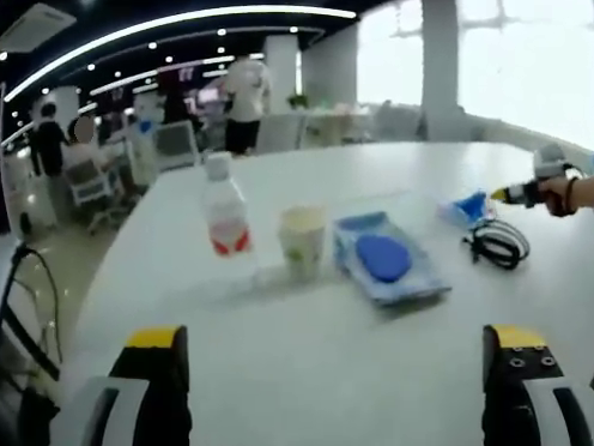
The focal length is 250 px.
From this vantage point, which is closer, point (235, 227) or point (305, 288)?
point (235, 227)

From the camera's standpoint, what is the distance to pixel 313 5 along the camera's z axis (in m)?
3.396

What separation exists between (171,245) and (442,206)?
1.878 ft

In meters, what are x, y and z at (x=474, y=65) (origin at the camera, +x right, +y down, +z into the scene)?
(1.839, -1.729, 1.841)

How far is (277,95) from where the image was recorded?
529.3 cm

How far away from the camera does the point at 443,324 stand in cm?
23.8

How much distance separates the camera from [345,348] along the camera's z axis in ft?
0.768

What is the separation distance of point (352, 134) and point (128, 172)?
2765 millimetres

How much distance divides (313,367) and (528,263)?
38.8 centimetres

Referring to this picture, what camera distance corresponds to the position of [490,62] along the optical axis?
5.372ft

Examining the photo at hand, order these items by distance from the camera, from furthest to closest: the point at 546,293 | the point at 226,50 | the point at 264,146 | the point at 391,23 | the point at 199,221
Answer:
the point at 226,50, the point at 391,23, the point at 264,146, the point at 199,221, the point at 546,293

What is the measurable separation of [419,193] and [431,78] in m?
2.936

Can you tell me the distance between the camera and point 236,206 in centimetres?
27.7

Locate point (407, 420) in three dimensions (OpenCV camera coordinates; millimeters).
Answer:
(86, 168, 151)

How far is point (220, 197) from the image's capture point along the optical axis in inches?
10.60

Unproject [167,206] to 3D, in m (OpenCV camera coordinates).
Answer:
(-0.347, -0.041, 0.612)

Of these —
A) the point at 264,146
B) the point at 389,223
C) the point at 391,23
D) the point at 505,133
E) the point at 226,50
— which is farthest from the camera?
the point at 226,50

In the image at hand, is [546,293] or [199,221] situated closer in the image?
[546,293]

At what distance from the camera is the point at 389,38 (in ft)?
9.869

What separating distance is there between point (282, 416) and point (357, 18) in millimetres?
5322

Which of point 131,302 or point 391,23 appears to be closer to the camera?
point 131,302

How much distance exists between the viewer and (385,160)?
2.895ft

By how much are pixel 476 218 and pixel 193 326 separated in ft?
1.743
